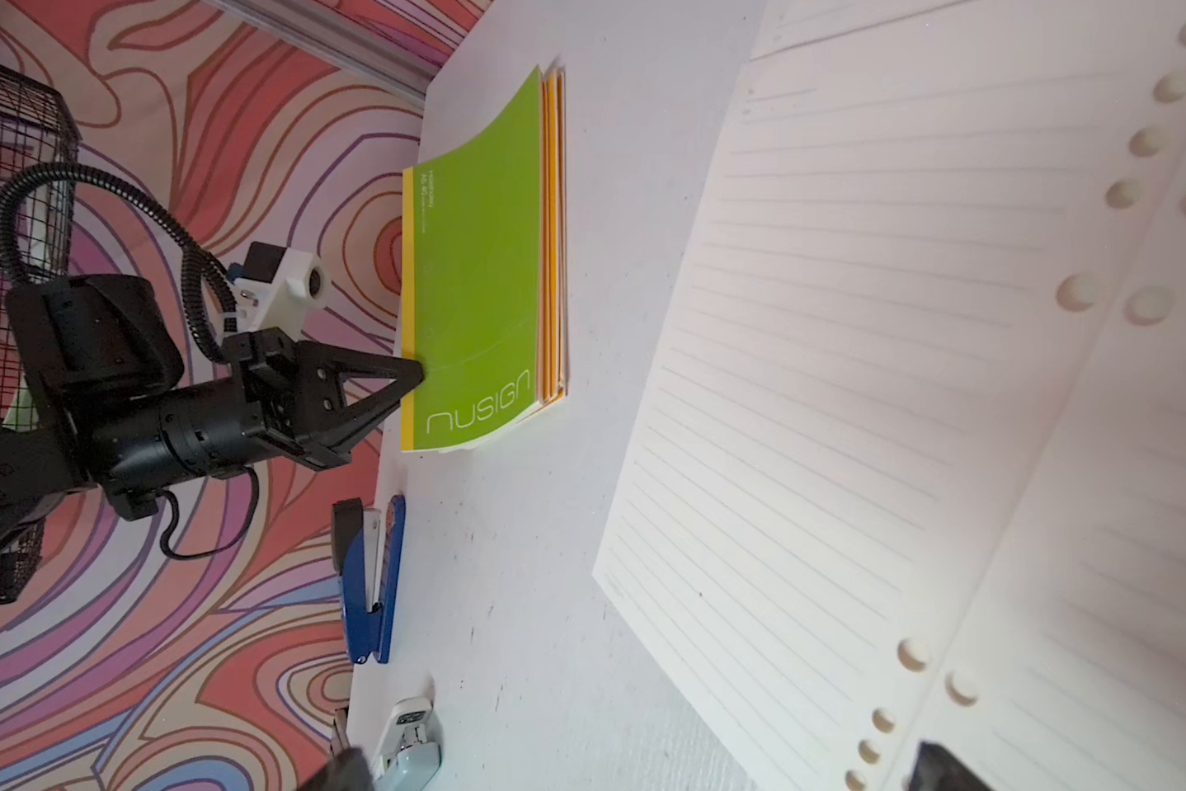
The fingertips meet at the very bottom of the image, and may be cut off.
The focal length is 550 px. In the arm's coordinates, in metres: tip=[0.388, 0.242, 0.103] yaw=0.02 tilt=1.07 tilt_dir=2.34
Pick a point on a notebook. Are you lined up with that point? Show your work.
Notebook: at (486, 197)
Going straight down, the gripper lands at: (906, 718)
Gap right in the picture ≈ -0.278 m
Gap up in the picture ≈ 0.302 m
Picture right, in the arm's axes = (cos(yaw), sin(yaw)) = (cos(0.02), sin(0.02)) = (1.000, 0.020)
Picture up, in the arm's axes = (-sin(yaw), cos(yaw)) = (-0.020, 1.000)
Move = gap right · picture right + gap up · picture up = -0.278 · (1.000, 0.020) + 0.302 · (-0.020, 1.000) = (-0.284, 0.296) m
Goal = tip + move = (0.388, 0.242) + (-0.284, 0.296) = (0.104, 0.538) m
Distance to move = √((-0.284)² + 0.296²) = 0.410 m
Lined up (within 0.02 m)? 0.410 ≥ 0.02, so no
